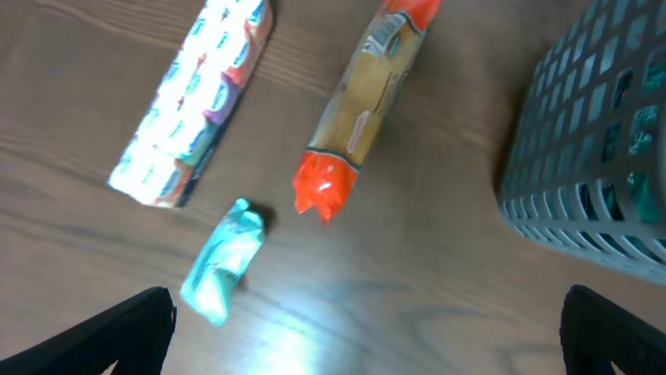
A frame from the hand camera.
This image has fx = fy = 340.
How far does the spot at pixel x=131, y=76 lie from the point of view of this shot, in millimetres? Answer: 426 millimetres
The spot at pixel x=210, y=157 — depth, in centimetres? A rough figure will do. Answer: 41 centimetres
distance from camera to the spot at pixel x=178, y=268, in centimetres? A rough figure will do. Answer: 40 centimetres
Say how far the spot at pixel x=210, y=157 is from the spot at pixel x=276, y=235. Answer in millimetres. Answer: 123 millimetres
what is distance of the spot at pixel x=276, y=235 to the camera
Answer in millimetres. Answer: 399 millimetres
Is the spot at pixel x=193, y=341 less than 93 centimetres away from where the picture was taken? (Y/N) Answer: Y
